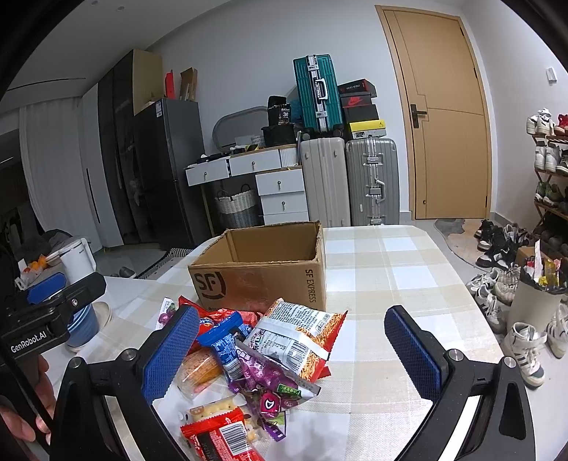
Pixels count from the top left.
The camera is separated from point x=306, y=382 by 15.4 cm.
